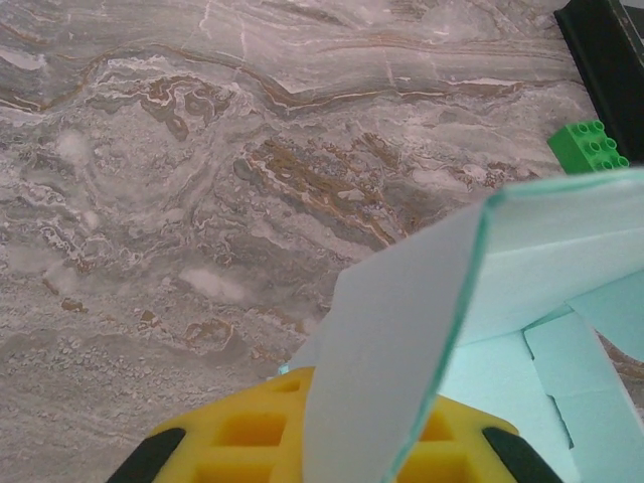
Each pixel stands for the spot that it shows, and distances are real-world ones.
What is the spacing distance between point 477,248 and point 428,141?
0.229 metres

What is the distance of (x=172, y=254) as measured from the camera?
0.203 meters

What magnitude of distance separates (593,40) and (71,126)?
1.321 feet

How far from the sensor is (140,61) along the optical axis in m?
0.248

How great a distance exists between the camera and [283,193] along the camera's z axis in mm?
232

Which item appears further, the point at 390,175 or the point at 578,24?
the point at 578,24

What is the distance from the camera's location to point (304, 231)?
0.738 ft

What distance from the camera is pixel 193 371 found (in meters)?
0.184

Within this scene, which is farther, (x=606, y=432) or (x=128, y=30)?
(x=128, y=30)

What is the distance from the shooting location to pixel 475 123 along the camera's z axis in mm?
291

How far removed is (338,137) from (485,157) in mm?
107

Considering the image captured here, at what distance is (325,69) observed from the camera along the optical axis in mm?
279

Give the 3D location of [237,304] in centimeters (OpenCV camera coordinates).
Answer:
(-4.5, 3.2, 20.1)

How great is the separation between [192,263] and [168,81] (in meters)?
0.123

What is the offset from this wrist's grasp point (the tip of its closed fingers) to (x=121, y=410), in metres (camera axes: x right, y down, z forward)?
(-0.091, 0.039, 0.078)

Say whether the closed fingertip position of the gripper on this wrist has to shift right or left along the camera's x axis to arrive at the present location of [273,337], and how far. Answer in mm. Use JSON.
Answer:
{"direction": "left", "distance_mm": 28}

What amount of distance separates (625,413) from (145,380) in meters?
0.222

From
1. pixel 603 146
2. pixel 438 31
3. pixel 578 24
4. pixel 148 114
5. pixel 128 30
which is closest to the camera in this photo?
pixel 148 114

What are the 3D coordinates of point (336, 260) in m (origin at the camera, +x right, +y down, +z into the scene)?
(0.005, 0.010, 0.222)

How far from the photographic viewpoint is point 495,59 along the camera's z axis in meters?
0.326

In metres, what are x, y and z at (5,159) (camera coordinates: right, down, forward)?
(-0.168, -0.043, 0.204)

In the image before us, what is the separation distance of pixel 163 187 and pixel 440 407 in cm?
19.4

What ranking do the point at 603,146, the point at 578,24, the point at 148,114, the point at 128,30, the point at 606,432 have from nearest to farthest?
1. the point at 606,432
2. the point at 148,114
3. the point at 128,30
4. the point at 603,146
5. the point at 578,24

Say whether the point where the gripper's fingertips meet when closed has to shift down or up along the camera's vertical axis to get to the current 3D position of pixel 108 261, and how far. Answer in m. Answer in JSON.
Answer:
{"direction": "up", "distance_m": 0.026}

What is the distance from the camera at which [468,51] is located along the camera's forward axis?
32.3 centimetres

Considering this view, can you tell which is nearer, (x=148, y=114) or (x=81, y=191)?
(x=81, y=191)

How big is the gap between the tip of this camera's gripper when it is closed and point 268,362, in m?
0.107
